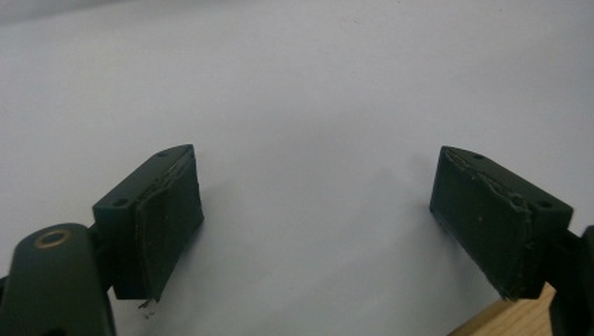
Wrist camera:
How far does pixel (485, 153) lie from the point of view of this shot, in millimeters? ~122 millimeters
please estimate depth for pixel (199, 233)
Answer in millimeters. ~100 millimeters
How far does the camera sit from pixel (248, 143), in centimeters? ~12.2 centimeters
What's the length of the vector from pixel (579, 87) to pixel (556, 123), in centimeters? ~3.2 centimeters
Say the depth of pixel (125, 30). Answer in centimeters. ~16.2 centimeters
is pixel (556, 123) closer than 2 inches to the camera no
